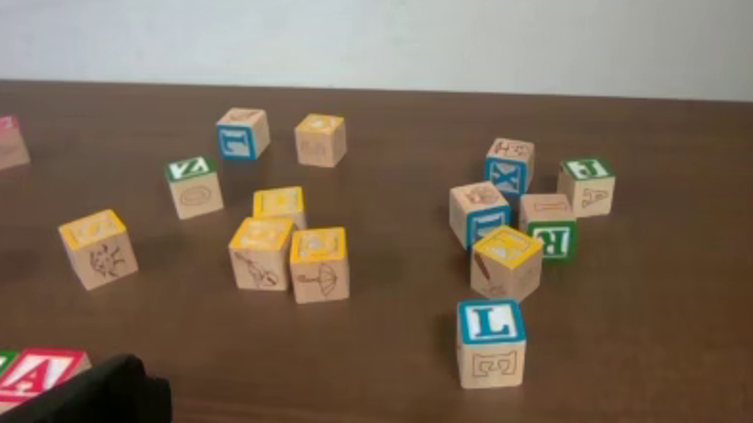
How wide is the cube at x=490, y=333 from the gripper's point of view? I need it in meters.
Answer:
0.032m wide.
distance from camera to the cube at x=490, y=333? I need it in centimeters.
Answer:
Roughly 29.5cm from the viewpoint.
